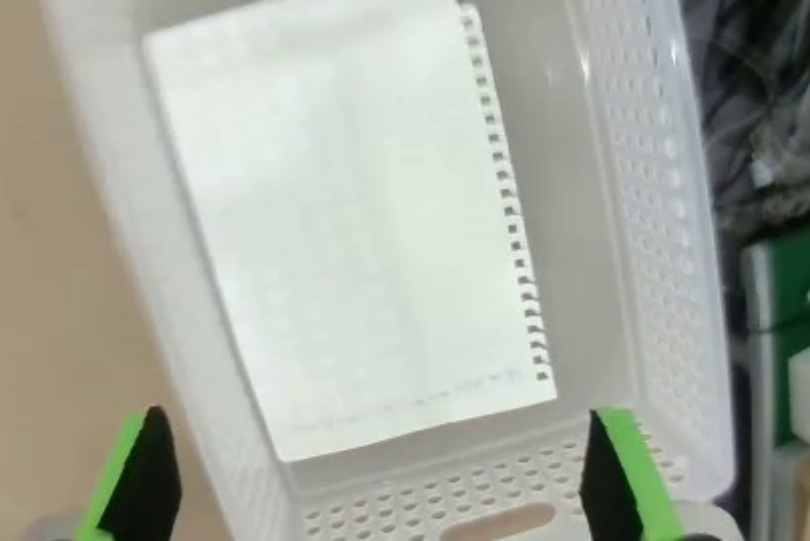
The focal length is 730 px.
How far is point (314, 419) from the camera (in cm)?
33.7
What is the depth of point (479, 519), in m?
0.31
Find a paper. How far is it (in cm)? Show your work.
Pixel: (330, 109)
Edges: (207, 250), (509, 174)
Size in pixels = sqrt((509 - 207)**2 + (250 - 174)**2) = 311 px
Real size ~ 13.7 cm
Depth = focal length * real size / size in pixels = 730 * 13.7 / 311 = 32.2 cm
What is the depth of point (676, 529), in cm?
9.3
